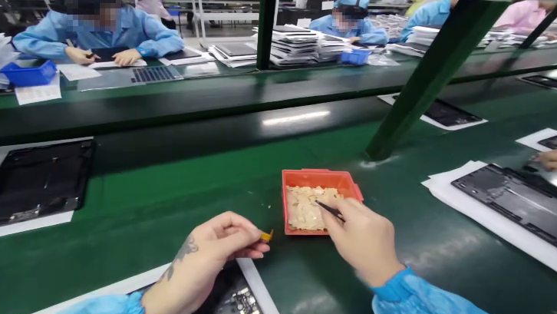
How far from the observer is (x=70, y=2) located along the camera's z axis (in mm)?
758

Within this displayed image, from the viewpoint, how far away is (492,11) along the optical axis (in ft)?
0.939

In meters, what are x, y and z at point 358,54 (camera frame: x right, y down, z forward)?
(0.398, -0.676, 1.141)

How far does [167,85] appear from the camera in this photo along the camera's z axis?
0.858 m

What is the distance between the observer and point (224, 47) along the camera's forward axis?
1.069 meters

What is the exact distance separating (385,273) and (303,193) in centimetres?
20.5

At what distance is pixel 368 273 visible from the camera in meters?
0.305

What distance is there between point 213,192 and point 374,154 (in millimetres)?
362

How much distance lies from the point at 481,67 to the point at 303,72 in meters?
1.627

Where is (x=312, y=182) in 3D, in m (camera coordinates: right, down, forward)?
(0.064, 0.062, 0.501)

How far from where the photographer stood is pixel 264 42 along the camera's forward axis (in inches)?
33.64

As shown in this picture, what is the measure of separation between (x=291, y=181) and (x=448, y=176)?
0.351m

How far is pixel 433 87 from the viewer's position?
0.393m

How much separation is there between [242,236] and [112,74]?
3.294 feet

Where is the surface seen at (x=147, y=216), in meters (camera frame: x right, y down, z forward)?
(-0.224, 0.132, 0.427)

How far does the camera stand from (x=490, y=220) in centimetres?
47.3

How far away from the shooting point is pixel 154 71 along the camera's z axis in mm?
918

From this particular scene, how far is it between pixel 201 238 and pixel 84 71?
1.070 meters
